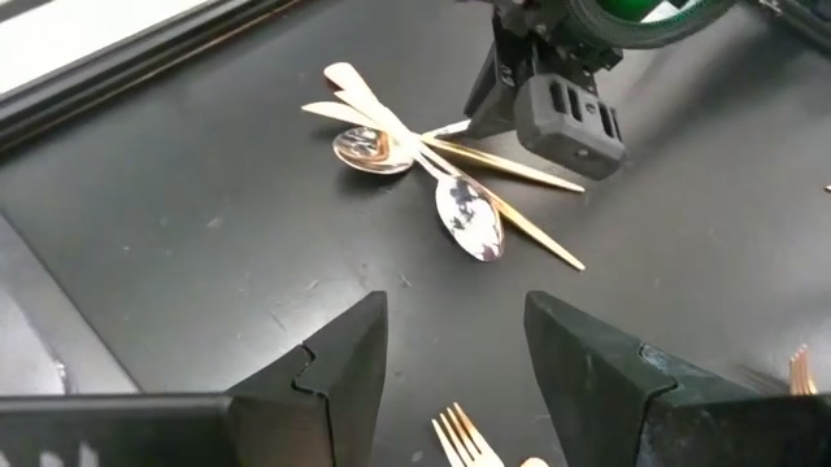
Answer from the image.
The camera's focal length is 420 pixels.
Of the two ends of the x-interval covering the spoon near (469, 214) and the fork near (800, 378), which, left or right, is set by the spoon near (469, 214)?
Left
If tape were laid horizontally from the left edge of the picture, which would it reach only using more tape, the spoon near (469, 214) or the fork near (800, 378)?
The fork
